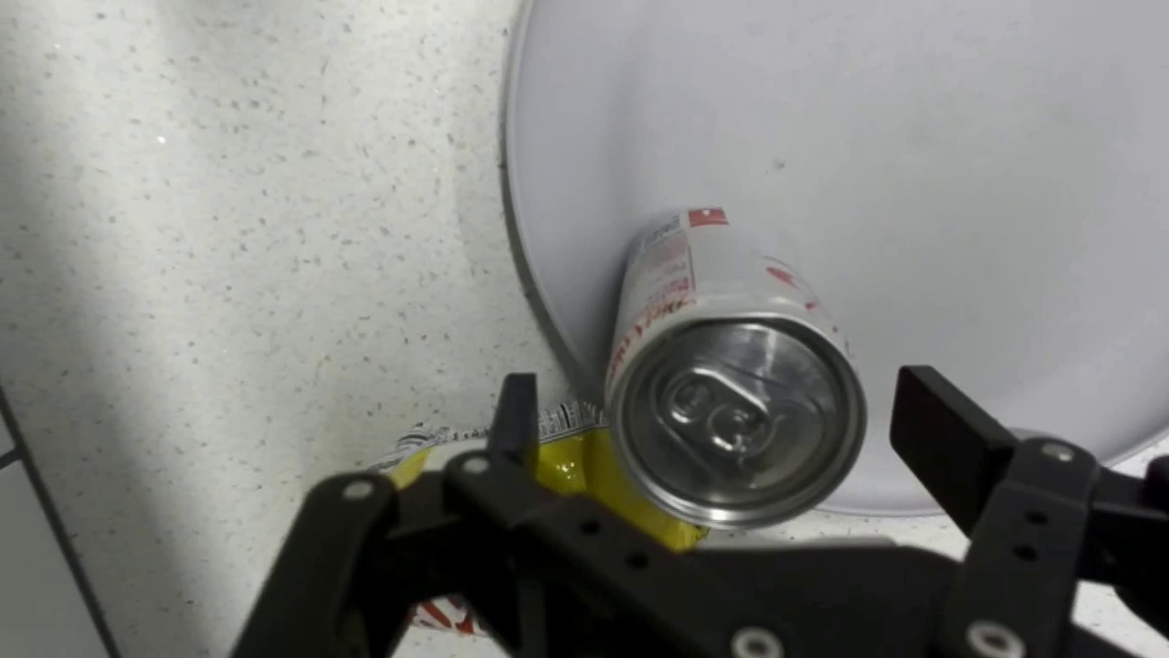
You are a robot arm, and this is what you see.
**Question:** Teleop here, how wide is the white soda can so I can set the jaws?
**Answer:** ~53 millimetres

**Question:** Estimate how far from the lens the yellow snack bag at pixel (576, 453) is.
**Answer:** ~238 millimetres

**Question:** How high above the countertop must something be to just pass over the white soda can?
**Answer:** ~106 millimetres

